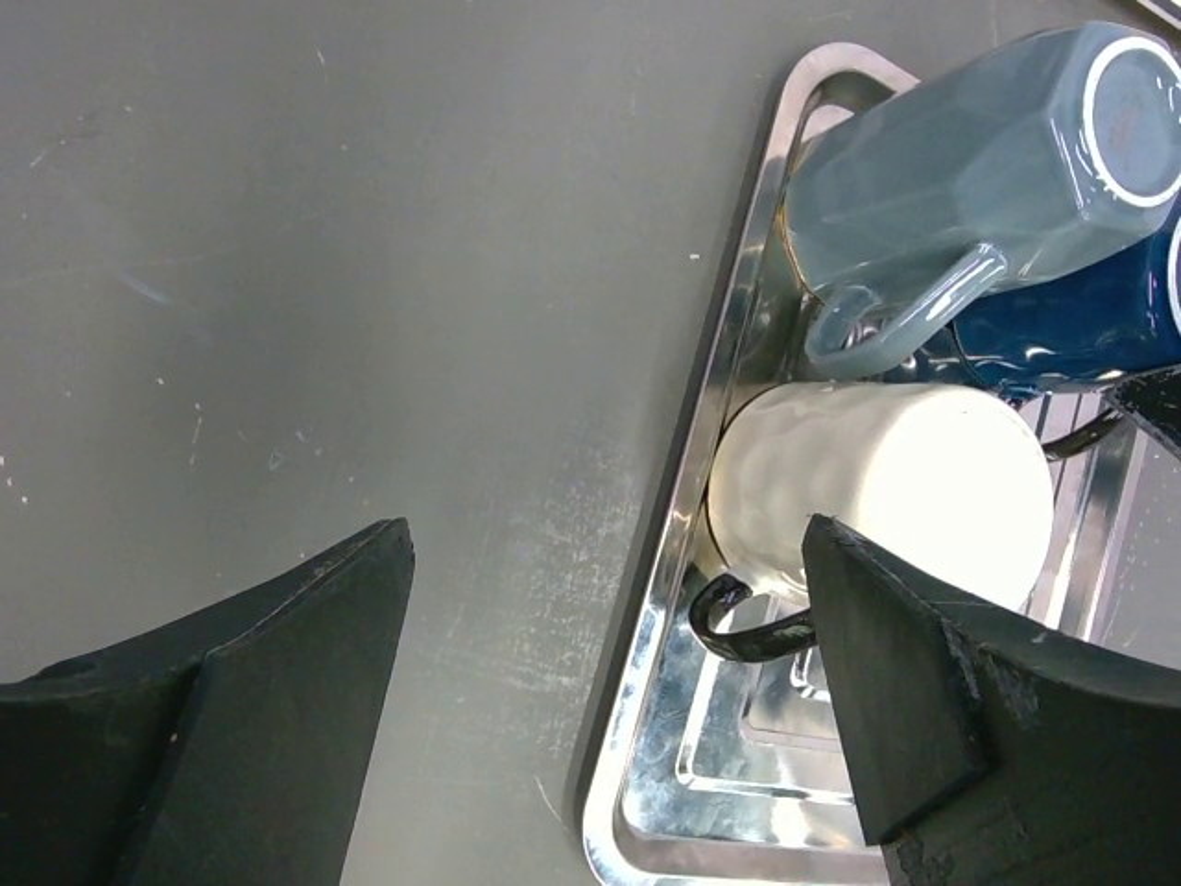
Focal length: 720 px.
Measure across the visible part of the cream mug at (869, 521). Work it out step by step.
True size ~ 11.5 cm
Endpoints: (707, 521), (1050, 521)
Size in pixels = 1050 - 707 = 343 px
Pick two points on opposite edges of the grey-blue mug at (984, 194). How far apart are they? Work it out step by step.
True size ~ 7.4 cm
Endpoints: (926, 82), (1030, 283)
Size in pixels = sqrt((1030 - 926)**2 + (283 - 82)**2) = 226 px
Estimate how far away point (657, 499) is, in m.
0.278
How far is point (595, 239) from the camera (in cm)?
26.2
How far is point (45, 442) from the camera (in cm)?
20.5
